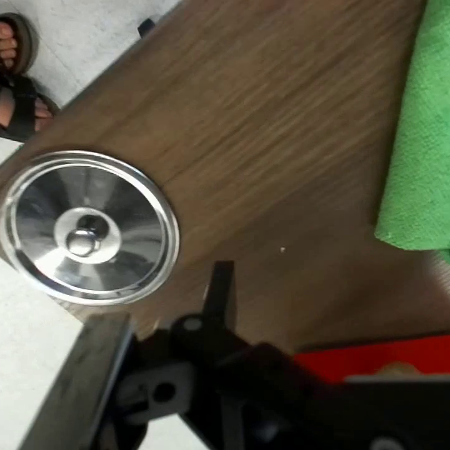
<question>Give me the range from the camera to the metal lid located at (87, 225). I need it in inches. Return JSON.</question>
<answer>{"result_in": 10.1}</answer>
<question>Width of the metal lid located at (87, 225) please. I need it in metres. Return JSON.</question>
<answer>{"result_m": 0.096}</answer>
